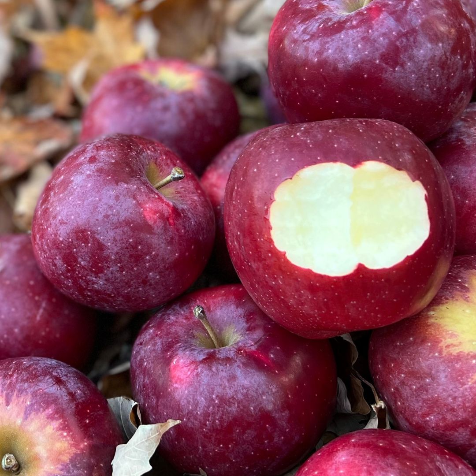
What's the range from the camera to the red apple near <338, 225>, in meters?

Around 0.287 meters.

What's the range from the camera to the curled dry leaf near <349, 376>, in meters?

Around 0.341 meters.

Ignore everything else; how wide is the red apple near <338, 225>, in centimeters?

Somewhere near 7.8 centimeters.

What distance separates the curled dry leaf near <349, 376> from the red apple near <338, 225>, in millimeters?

Roughly 81 millimeters.

